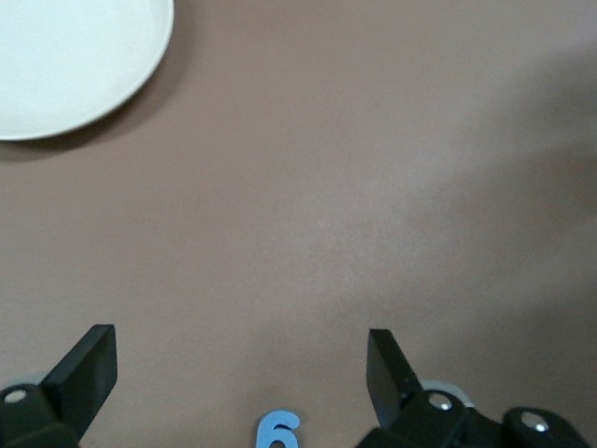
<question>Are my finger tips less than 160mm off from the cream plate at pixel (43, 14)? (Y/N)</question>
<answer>N</answer>
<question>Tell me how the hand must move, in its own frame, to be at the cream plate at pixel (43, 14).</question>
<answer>161mm left, then 179mm up, then 172mm forward</answer>
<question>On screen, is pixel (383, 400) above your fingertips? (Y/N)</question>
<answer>N</answer>
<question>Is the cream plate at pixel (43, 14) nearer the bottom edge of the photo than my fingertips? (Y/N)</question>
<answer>N</answer>
